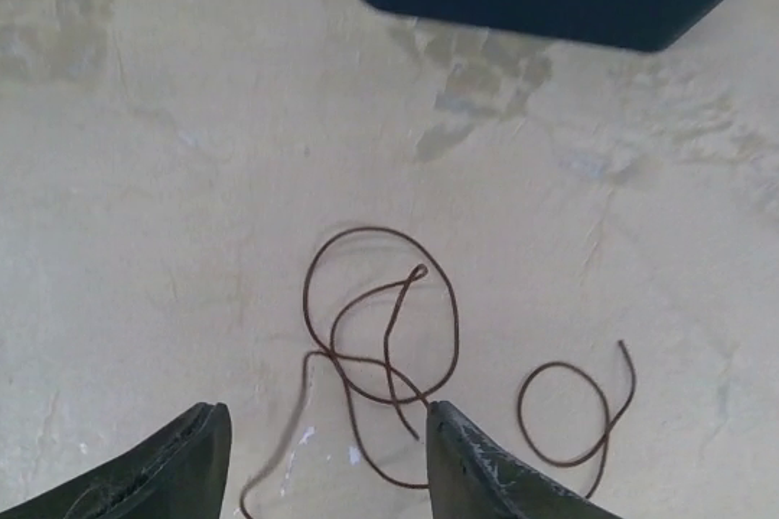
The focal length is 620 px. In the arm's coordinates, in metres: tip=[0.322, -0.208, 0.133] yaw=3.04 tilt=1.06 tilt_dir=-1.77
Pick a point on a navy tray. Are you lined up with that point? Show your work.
Navy tray: at (626, 3)
Going straight down, the gripper lands at: (285, 431)
Offset right in the picture ≈ 0.151 m
Offset up in the picture ≈ 0.199 m
Picture right, in the arm's axes = (cos(yaw), sin(yaw)) = (cos(3.04), sin(3.04)) = (-0.995, 0.101)
Picture up, in the arm's axes = (-sin(yaw), cos(yaw)) = (-0.101, -0.995)
Move = offset right · picture right + offset up · picture up = 0.151 · (-0.995, 0.101) + 0.199 · (-0.101, -0.995) = (-0.170, -0.183) m
Goal = tip + move = (0.322, -0.208) + (-0.170, -0.183) = (0.152, -0.391) m
Length of the move = √((-0.170)² + (-0.183)²) = 0.250 m
Lined up (within 0.02 m)? 0.250 ≥ 0.02, so no
